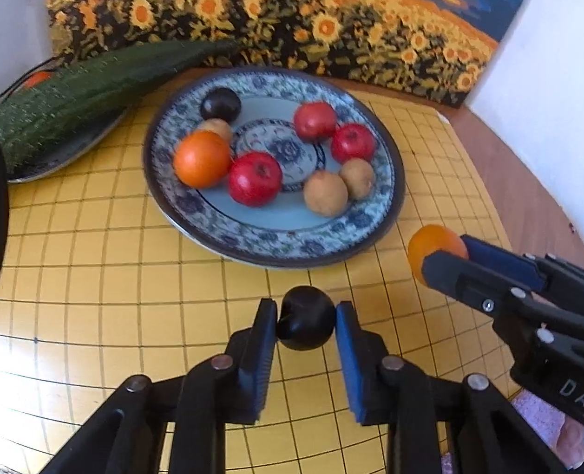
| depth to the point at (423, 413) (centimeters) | 5 |
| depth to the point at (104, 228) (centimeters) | 14 |
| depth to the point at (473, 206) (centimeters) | 22 |
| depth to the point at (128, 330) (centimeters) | 12 |
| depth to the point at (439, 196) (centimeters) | 21 |
